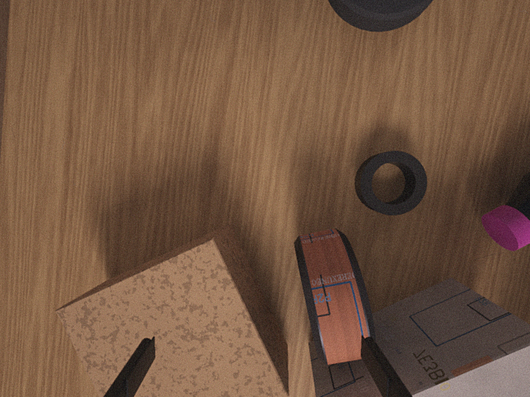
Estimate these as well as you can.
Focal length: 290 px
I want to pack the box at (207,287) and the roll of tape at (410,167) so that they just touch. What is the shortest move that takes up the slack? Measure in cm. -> 10.6 cm
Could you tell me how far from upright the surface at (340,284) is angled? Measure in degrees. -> 64 degrees
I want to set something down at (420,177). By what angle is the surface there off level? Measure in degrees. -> 0 degrees
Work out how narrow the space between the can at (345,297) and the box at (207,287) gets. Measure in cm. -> 2.8 cm
